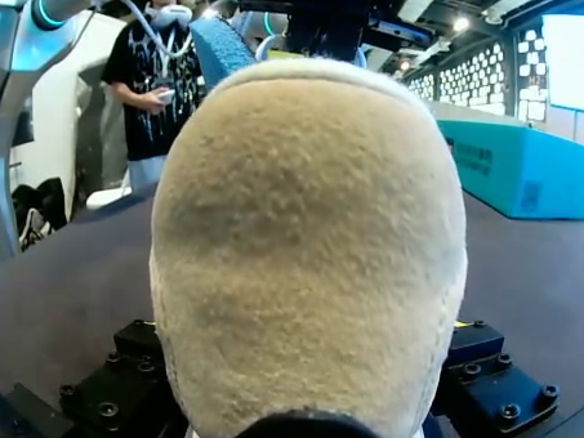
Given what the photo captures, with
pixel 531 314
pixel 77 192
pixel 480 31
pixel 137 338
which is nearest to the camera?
pixel 137 338

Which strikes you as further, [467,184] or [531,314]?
[467,184]

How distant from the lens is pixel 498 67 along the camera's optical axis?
431.4 centimetres

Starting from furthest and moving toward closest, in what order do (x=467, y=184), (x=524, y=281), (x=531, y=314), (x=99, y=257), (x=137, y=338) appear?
(x=467, y=184) → (x=99, y=257) → (x=524, y=281) → (x=531, y=314) → (x=137, y=338)

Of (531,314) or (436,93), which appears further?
(436,93)

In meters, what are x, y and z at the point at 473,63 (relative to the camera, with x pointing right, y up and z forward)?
(4.533, 3.923, 4.880)

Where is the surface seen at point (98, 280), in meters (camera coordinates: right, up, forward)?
(-0.165, -0.053, 0.184)

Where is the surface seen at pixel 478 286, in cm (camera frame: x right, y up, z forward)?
(15.0, -5.7, 17.7)

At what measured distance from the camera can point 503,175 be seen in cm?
32.9

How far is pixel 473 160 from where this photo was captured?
0.42m

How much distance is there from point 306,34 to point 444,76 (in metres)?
7.45

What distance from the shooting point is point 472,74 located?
500.0cm

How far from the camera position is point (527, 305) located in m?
0.14

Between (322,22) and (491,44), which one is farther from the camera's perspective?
(491,44)

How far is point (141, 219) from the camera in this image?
0.32 meters

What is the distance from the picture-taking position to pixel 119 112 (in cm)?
214.9

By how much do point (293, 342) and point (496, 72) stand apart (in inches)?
290.98

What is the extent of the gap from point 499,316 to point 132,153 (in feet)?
4.15

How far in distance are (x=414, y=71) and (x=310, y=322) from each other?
23.456ft

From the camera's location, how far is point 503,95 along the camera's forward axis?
4430 mm

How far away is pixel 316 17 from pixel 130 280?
0.24 metres

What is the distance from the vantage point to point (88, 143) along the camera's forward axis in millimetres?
2143

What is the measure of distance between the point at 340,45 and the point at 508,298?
225 millimetres
